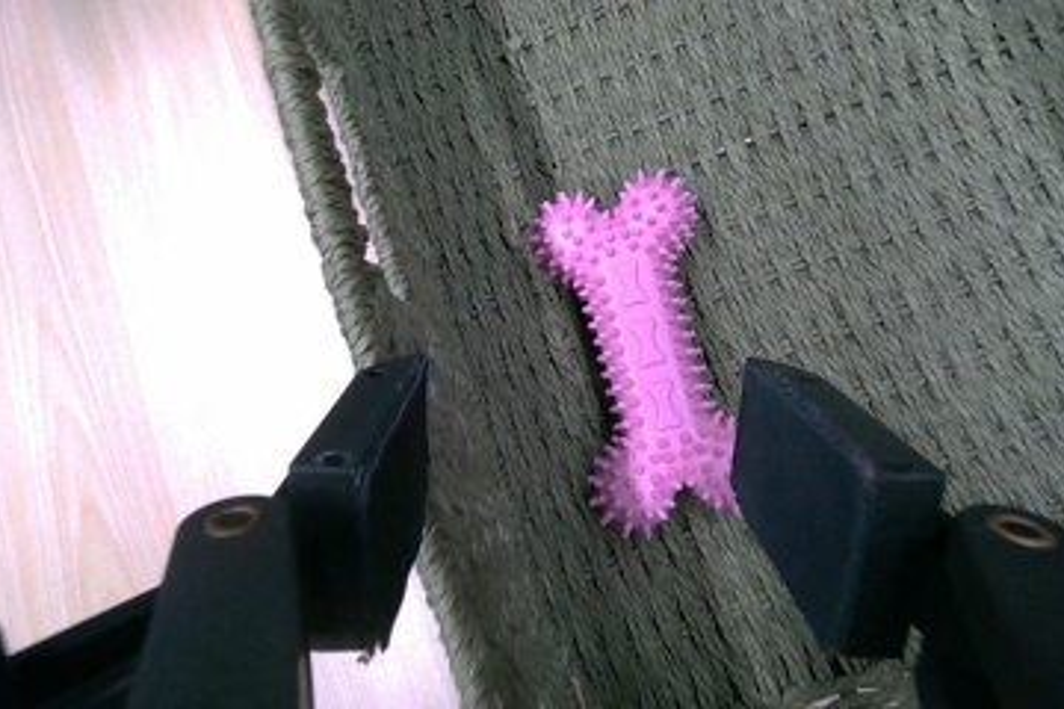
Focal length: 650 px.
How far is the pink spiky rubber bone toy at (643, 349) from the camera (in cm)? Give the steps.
Physical size ≈ 9.5 cm
Edge pixels: (611, 208), (676, 496)
Apparent size = √((676 - 611)² + (496 - 208)²) = 295 px
Distance = focal length × physical size / apparent size = 650 × 9.5 / 295 = 20.9 cm
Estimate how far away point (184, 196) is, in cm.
27.8
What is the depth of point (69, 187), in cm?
28.8
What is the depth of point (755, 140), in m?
0.24
